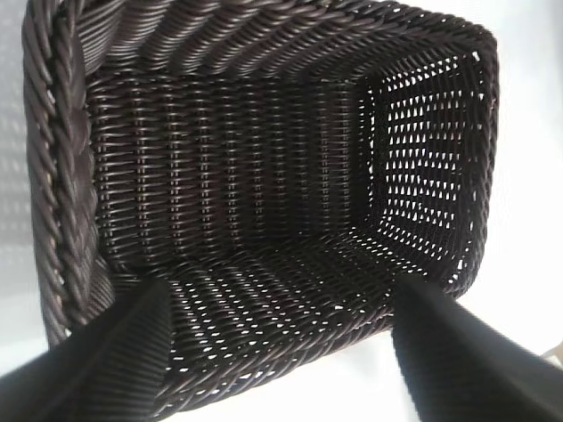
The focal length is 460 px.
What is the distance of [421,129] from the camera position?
1.111 ft

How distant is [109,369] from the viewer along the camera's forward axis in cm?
7.3

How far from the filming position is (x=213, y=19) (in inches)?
8.40

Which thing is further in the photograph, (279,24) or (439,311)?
(279,24)

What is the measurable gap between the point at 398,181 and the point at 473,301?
11.57 inches

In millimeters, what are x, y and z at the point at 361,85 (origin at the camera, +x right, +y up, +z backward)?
(62, 97, -353)

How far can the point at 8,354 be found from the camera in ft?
0.899

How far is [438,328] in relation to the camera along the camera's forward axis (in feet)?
0.334

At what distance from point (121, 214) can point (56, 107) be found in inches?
4.48

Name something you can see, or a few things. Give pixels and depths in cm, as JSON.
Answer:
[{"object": "basket", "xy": [265, 202], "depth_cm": 32.3}]

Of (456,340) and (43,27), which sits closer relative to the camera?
(456,340)

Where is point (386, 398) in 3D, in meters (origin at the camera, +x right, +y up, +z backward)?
(0.111, -0.198, -0.493)

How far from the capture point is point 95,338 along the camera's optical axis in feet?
0.267

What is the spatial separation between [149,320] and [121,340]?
1.2 cm

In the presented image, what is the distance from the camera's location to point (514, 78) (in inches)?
21.91

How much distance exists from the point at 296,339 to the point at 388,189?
0.549 feet

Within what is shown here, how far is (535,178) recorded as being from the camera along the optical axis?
623 millimetres
